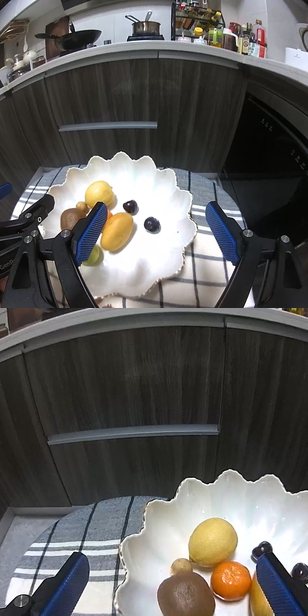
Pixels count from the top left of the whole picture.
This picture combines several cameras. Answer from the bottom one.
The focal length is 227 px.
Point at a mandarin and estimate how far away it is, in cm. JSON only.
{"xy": [231, 580], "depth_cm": 22.3}
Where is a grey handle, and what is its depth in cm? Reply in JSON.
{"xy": [133, 434], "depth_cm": 69.3}
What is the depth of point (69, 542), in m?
0.31
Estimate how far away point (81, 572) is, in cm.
9.7
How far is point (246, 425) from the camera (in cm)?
67.8
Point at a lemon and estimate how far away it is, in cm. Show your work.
Position in the image: (213, 541)
Edge pixels: (197, 564), (227, 521)
Size in pixels = sqrt((227 - 197)**2 + (564 - 521)**2) = 52 px
Real size ~ 6.1 cm
Depth = focal length * real size / size in pixels = 227 * 6.1 / 52 = 26.6 cm
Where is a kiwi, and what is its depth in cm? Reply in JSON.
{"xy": [185, 600], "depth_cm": 19.6}
